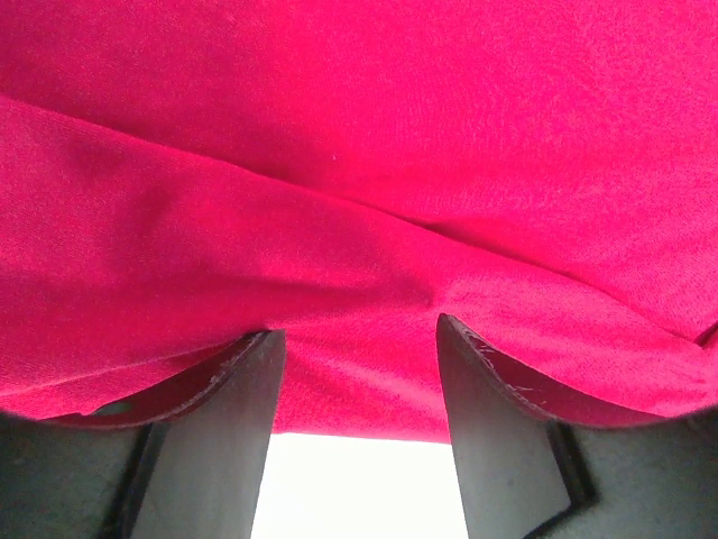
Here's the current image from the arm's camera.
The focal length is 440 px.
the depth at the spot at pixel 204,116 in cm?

12.3 cm.

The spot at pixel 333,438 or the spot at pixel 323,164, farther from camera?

The spot at pixel 333,438.

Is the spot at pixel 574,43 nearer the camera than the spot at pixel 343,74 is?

Nope.

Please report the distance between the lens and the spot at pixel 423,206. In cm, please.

15.3 cm.

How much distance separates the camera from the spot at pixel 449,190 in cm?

15.3 cm.

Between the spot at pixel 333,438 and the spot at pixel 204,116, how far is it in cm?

12.5 cm.

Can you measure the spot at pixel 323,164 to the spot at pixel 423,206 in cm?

3.8 cm.

